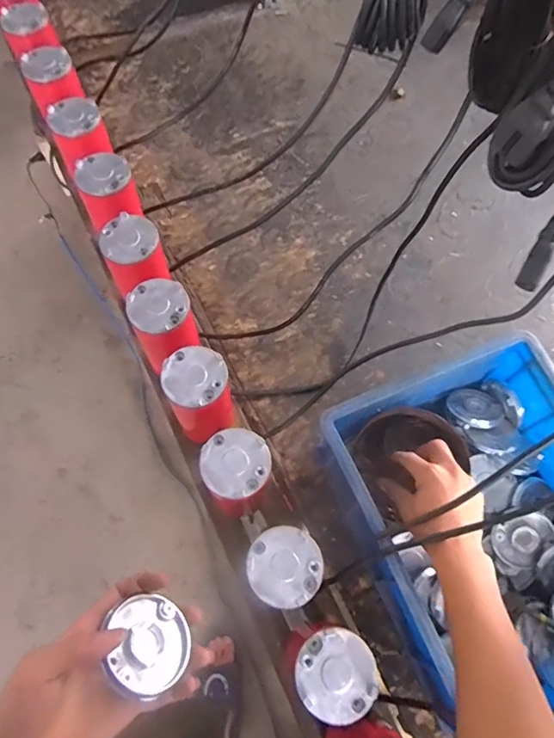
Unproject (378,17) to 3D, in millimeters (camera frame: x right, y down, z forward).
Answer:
(99, -342, 483)

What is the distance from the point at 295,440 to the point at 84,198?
0.466 meters

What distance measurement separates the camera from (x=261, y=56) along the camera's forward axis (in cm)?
106.5

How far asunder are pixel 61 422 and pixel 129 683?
1324mm

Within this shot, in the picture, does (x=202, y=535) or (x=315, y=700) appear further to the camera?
(x=202, y=535)

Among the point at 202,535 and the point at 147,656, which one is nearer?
the point at 147,656

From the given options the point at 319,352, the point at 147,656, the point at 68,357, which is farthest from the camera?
the point at 68,357

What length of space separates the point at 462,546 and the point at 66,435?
4.416ft

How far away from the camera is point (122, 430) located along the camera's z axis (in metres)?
1.556

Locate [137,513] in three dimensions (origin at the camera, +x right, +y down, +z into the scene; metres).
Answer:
(-0.412, 0.424, 1.461)

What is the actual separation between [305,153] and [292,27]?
14.55 inches

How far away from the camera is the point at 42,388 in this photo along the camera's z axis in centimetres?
160.8

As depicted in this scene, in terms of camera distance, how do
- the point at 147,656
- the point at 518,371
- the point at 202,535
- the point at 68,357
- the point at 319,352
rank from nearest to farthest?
the point at 147,656, the point at 518,371, the point at 319,352, the point at 202,535, the point at 68,357

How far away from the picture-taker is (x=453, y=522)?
1.658ft

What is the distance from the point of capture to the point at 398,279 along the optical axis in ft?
2.752

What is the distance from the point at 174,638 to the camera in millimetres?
410

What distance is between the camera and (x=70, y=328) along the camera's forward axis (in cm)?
168.5

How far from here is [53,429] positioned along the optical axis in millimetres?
1545

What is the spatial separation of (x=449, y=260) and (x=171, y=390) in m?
0.549

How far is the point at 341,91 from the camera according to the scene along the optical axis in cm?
100.5

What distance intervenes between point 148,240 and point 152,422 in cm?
100.1

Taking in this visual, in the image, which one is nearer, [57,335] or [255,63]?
[255,63]

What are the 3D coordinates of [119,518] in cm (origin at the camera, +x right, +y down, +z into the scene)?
(-46.3, 43.8, 145.6)
